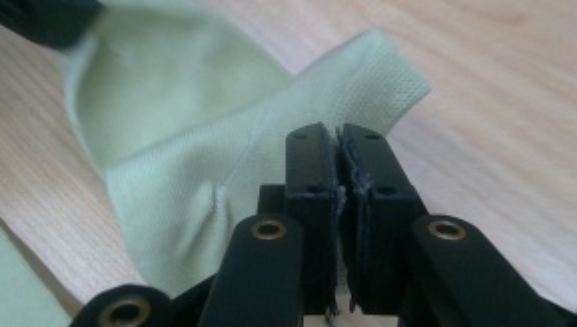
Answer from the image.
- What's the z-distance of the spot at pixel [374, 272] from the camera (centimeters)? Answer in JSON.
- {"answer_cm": 7.4}
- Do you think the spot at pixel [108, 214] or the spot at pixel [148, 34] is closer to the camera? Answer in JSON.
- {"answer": "spot at pixel [148, 34]"}
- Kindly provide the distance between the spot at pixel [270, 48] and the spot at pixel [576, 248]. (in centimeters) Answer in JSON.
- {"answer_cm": 14.0}
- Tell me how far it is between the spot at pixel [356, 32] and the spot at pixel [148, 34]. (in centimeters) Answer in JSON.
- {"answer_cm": 9.3}
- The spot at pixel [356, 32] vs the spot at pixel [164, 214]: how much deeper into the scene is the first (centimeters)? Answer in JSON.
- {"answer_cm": 9.3}
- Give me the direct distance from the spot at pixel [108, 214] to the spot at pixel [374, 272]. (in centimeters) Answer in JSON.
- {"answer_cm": 12.0}
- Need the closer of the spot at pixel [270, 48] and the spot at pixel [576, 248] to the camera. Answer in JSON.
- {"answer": "spot at pixel [576, 248]"}
